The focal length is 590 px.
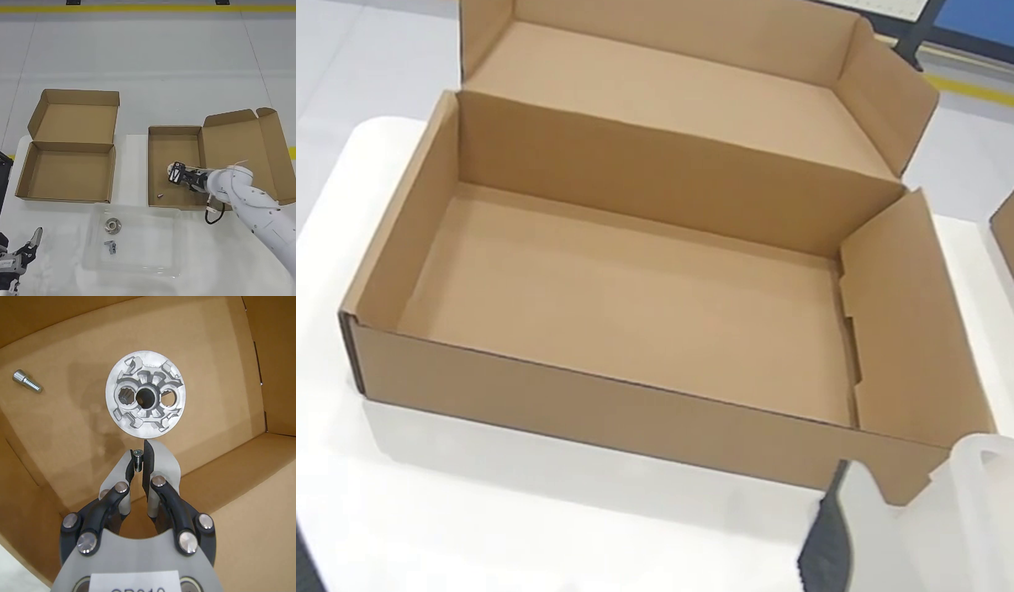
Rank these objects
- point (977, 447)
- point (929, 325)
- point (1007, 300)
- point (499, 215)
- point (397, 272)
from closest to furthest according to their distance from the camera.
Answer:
1. point (977, 447)
2. point (397, 272)
3. point (929, 325)
4. point (499, 215)
5. point (1007, 300)

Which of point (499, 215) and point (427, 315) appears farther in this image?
point (499, 215)

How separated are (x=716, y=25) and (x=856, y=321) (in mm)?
292

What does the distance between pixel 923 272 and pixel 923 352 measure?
0.055m

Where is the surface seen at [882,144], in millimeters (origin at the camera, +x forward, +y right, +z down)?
(516, 164, -107)

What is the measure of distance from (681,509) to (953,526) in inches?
4.68

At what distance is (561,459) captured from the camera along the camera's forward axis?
306 millimetres

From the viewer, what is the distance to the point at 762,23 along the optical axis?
0.582 meters

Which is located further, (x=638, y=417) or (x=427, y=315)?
(x=427, y=315)

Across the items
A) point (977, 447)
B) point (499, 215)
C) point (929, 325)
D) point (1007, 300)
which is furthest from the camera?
point (1007, 300)

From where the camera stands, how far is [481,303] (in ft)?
1.203

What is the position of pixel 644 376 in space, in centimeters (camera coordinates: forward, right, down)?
(36.5, -0.5, 4.8)

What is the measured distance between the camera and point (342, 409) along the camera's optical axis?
289mm

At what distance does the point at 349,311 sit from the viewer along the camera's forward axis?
0.253 m

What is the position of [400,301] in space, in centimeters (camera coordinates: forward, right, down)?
(33.6, -14.6, 0.0)

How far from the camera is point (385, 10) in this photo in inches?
72.04

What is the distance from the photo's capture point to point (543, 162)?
43.4cm

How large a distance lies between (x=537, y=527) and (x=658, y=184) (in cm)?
26.3

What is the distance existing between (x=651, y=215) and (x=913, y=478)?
0.248m

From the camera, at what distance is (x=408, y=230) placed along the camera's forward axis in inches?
12.84

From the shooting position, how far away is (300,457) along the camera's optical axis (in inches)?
10.37

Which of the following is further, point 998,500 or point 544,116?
point 544,116

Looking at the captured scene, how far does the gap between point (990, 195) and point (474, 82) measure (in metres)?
1.747
